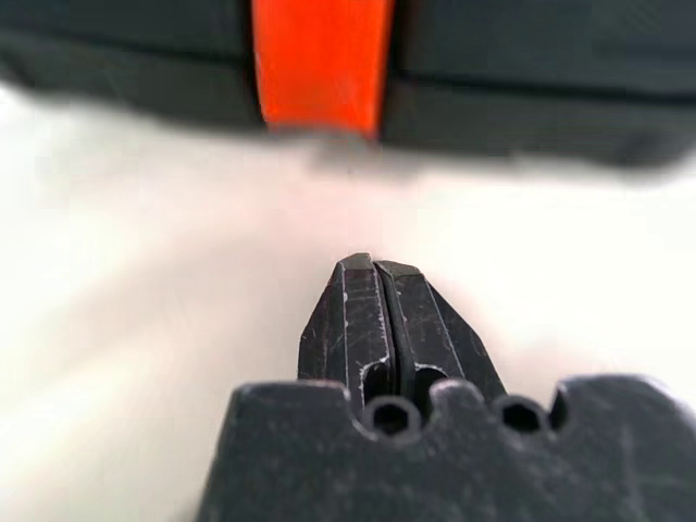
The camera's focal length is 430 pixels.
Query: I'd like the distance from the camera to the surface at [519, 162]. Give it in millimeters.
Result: Approximately 120 mm.
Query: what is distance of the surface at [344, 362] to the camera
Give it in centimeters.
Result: Around 6 cm.
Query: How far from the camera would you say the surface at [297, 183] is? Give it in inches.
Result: Roughly 5 in.
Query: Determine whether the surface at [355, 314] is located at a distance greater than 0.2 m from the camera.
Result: No.
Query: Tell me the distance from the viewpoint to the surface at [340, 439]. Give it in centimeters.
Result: 5 cm, roughly.
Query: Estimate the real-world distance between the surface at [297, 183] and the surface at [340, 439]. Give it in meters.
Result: My estimate is 0.08 m.
